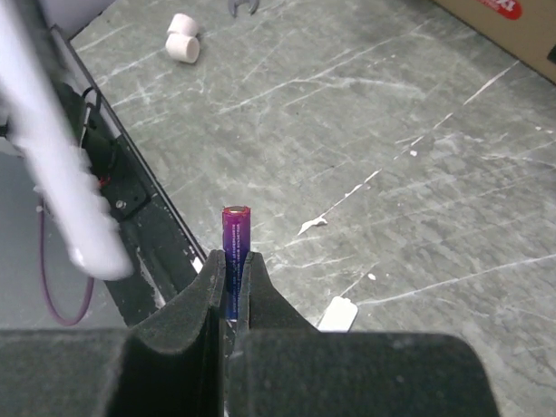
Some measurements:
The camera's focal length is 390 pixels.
1. How far does the spot at pixel (x=484, y=44) lie from the point of view of this shot? Answer in inches. No need to be exact. Just the number.
18
2. Can you tell how far the spot at pixel (x=309, y=151) is from the camera? Answer in inches. No need to be exact. Just the number.
18
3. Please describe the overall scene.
A black gripper at the bottom of the view is holding a slim purple cylinder over a grey surface with white marble-like veins. A blurred white object and a dark-edged structure with a thin cable are on the left, while part of a brown cardboard box is visible at the upper right. Two small white cylindrical pieces and a few pale scraps also lie on the surface.
4. Looking at this photo, is the purple battery located at (x=236, y=237) or the spot at pixel (x=494, y=156) farther from where the picture was taken?
spot at pixel (x=494, y=156)
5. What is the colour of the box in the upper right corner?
Brown, with a red marking.
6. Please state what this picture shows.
A dark gripper holds a purple cylindrical object resembling a battery above a grey, marble-patterned surface.
